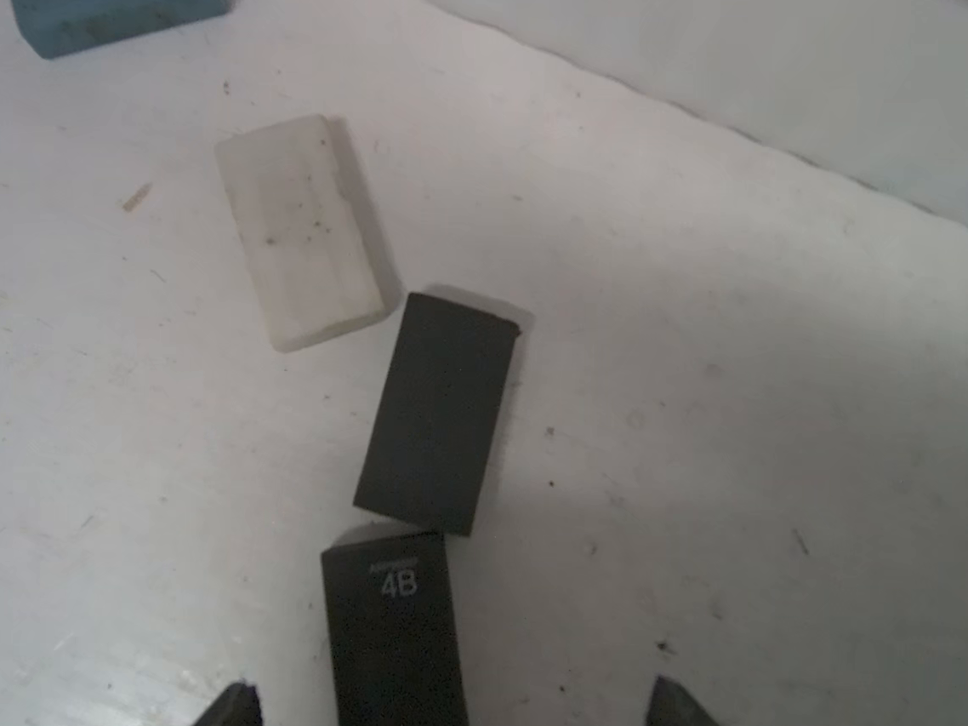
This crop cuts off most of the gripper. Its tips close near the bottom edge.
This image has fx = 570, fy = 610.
So how far away from us is the plain black eraser @ (438, 414) in this picture? Answer in centimeters. No need to be exact. Say it as you would aloud.
=> Twelve centimetres
What translation, sideways and vertical only, points the jaws at the white eraser @ (304, 231)? Answer in centimeters. No need to be exact. Say it as you would aloud.
=> Three centimetres left, six centimetres up
What's the forward offset of the white eraser @ (304, 231) from the fingertips along the tool axis? Answer in centimeters. No need to be exact. Say it as you would aloud.
=> Six centimetres
